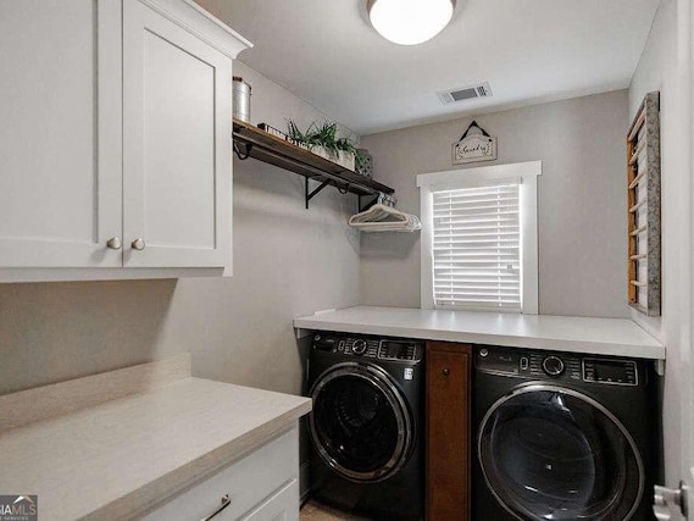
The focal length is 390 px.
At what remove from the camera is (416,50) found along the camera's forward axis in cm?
193

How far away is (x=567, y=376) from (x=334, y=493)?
1.42m

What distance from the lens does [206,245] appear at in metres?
1.36

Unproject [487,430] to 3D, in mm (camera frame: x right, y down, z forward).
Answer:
(676, 816, 1850)

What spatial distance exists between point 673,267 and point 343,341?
5.08 feet

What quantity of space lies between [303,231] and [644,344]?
183 centimetres

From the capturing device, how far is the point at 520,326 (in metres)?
2.13

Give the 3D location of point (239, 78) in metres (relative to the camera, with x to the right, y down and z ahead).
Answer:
(-0.45, -0.77, 1.64)

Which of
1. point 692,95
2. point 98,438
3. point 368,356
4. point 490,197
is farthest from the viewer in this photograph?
point 490,197

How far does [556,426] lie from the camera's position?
174cm

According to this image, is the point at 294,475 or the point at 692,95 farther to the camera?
the point at 294,475

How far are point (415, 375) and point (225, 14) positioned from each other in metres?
1.92

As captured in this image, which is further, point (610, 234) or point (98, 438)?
point (610, 234)

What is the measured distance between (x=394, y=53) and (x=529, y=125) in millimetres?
1205

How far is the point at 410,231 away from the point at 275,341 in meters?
1.34

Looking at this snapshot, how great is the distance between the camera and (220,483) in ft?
3.38

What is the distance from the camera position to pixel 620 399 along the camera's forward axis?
1614 millimetres

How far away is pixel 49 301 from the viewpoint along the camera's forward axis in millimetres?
1218

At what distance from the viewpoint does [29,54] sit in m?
0.89

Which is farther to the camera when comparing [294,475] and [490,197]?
[490,197]

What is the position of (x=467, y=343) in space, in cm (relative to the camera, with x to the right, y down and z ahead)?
(61, 42, 195)

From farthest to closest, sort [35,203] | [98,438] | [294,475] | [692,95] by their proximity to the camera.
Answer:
[294,475] > [98,438] > [35,203] > [692,95]

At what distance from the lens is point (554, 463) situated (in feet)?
5.76
